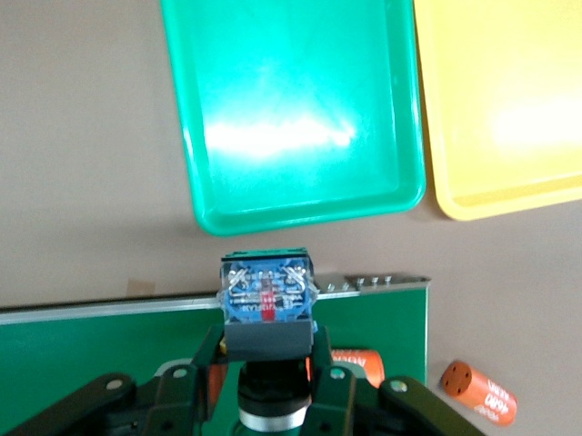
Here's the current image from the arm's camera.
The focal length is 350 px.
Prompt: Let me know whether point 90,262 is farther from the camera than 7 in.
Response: yes

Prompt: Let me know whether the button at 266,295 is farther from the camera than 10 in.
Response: no

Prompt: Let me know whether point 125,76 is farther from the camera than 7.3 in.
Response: yes

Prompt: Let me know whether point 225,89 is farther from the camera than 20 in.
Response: no

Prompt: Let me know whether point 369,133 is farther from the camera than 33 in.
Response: no

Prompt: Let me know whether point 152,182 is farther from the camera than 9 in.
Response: yes

